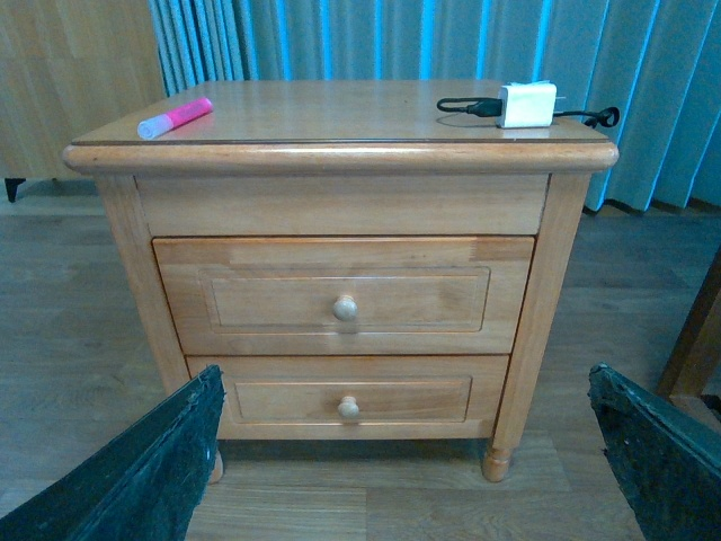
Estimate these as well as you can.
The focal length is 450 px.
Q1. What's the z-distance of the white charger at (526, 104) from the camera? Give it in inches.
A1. 16.3 in.

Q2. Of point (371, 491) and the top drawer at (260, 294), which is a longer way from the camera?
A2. Point (371, 491).

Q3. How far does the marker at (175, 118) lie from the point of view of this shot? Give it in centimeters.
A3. 42.1 cm.

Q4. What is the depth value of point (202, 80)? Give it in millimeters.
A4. 1237 mm.

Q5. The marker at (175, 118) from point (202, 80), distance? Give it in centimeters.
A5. 94.4 cm.

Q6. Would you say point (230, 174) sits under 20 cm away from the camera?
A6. No.

